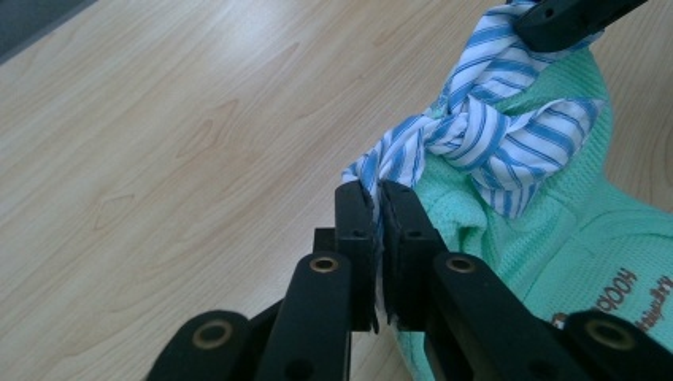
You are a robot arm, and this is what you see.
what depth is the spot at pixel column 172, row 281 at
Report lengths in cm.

Maybe 20.6 centimetres.

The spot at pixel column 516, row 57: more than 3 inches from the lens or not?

yep

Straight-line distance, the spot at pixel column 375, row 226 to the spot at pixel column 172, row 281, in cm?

Estimated: 16.2 centimetres.

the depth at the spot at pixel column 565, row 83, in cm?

Somewhere near 11.5 centimetres.

